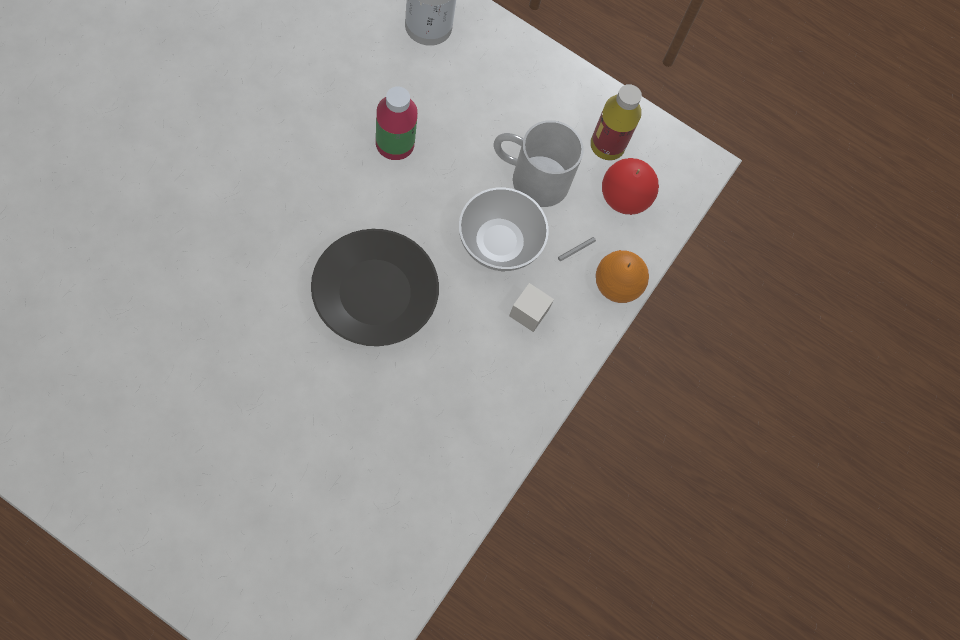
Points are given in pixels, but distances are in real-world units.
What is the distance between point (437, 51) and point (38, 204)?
57.2 cm

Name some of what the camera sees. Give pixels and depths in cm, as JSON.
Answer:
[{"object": "block", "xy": [531, 307], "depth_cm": 126.2}]

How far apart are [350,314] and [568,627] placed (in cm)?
110.0

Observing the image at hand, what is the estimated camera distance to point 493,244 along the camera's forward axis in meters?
1.32

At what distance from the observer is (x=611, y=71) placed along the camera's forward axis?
260.1 cm

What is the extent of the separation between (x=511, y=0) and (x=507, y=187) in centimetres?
144.3

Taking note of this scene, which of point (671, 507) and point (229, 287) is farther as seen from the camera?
point (671, 507)

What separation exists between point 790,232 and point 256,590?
1769 millimetres

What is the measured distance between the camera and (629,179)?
1310mm

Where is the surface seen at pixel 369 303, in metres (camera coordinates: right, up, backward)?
(-0.140, 0.021, -1.276)

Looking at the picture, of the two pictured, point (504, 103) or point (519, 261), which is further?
point (504, 103)

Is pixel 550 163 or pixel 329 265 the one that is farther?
pixel 550 163

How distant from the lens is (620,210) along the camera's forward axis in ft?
4.38

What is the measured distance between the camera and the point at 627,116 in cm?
130.5

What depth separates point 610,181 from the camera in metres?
1.32

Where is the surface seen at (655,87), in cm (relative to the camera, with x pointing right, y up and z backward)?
(45.2, 59.9, -259.8)

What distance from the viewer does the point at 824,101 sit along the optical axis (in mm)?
2643

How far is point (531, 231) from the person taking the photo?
1328 mm
